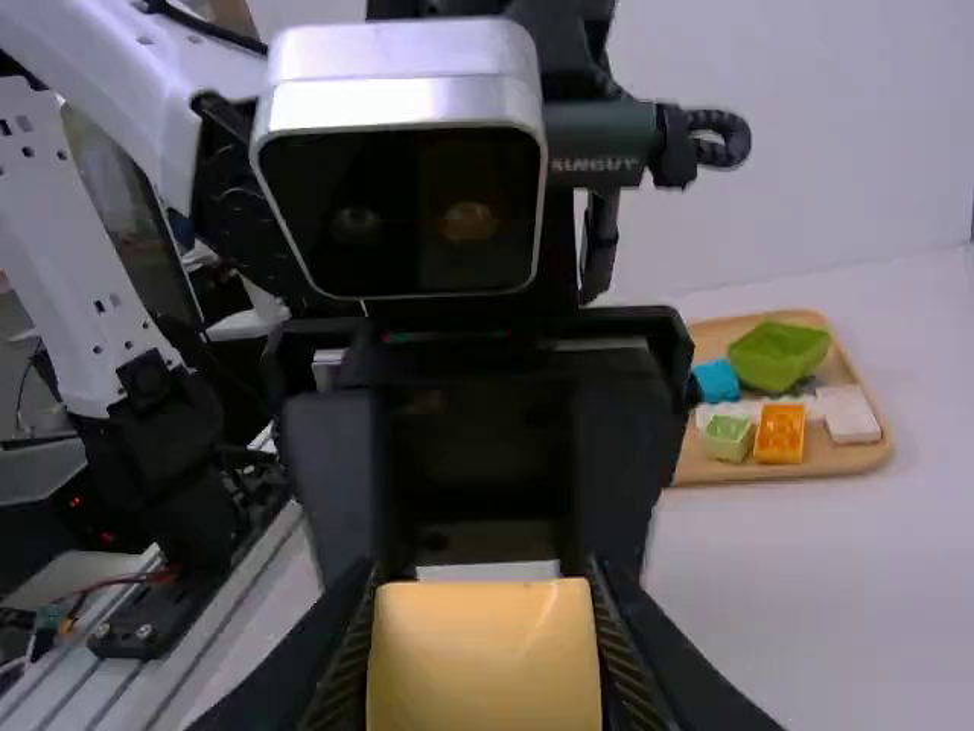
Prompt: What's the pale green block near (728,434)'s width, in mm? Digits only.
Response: 37

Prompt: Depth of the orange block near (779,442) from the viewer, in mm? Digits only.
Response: 441

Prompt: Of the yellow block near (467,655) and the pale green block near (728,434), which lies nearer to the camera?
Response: yellow block

